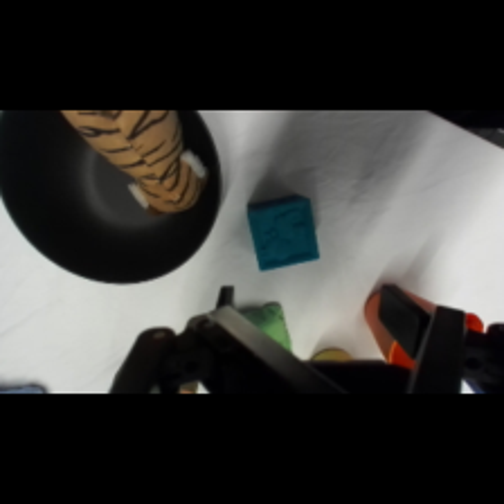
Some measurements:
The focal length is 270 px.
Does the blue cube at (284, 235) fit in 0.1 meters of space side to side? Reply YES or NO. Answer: YES
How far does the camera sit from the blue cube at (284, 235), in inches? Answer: Approx. 9.6 inches
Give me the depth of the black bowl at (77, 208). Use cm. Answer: Approx. 26.7 centimeters
